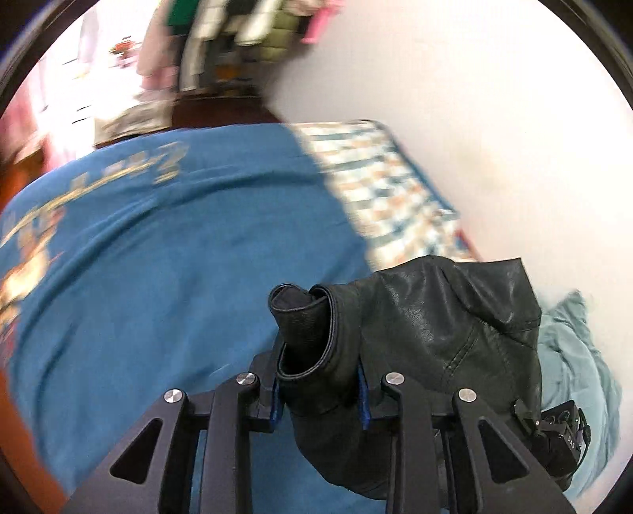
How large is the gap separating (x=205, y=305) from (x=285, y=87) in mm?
1755

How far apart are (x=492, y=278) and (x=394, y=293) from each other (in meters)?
0.113

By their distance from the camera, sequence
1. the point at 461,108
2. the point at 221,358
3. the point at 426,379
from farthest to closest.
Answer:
the point at 461,108 > the point at 221,358 > the point at 426,379

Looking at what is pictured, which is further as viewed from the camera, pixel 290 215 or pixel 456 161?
pixel 456 161

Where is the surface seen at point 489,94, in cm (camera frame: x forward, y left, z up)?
(64.9, -74.7, 76.3)

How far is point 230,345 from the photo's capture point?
0.367 metres

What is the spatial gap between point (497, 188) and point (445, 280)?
97.6 centimetres

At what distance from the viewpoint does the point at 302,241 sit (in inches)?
21.83

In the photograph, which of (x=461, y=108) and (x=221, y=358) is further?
(x=461, y=108)

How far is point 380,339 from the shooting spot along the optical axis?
178mm

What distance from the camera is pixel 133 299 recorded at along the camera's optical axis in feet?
1.015

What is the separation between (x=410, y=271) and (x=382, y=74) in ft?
4.263

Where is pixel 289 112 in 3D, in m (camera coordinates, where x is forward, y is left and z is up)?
(1.503, 0.205, 1.141)

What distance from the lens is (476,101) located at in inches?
27.96

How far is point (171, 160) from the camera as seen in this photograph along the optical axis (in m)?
0.450

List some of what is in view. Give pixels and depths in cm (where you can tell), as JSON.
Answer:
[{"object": "black leather jacket", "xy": [443, 340], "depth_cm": 18.4}, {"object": "blue striped bedspread", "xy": [177, 257], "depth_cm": 38.5}, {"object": "pale teal garment", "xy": [573, 356]}, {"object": "checked sheet", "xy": [379, 189]}, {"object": "clothes rack", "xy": [237, 27]}, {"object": "white wall", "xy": [494, 118], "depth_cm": 69.0}]

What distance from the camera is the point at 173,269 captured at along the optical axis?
0.371 meters

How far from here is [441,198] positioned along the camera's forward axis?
103.0 centimetres
